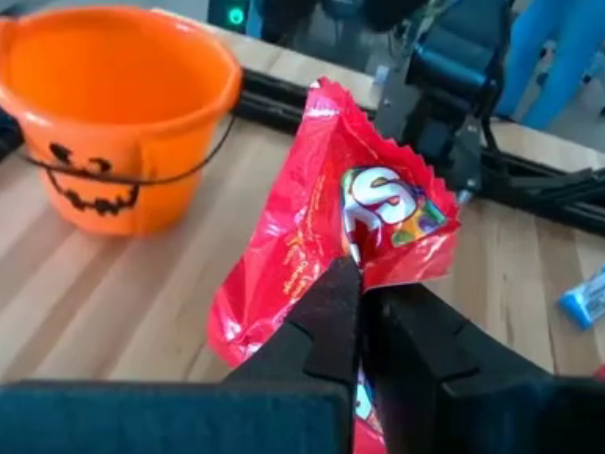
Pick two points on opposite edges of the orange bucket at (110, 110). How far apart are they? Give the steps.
Actual size: about 18.2 cm
Edges: (111, 7), (111, 235)
Size in pixels = 235 - 7 = 228 px
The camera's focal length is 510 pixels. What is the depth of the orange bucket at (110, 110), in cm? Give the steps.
Depth = focal length * actual size / size in pixels = 510 * 18.2 / 228 = 40.7 cm
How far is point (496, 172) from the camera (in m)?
0.547
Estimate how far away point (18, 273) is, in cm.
36.6
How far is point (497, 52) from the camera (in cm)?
44.8
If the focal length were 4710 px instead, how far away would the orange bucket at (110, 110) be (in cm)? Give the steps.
Depth = focal length * actual size / size in pixels = 4710 * 18.2 / 228 = 376.0 cm
